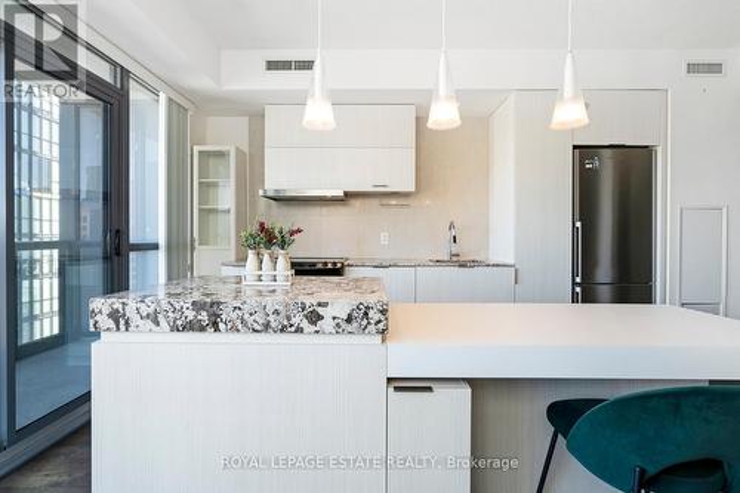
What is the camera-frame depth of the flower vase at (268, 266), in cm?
176.2
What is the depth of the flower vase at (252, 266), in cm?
176.3
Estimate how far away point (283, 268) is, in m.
1.759
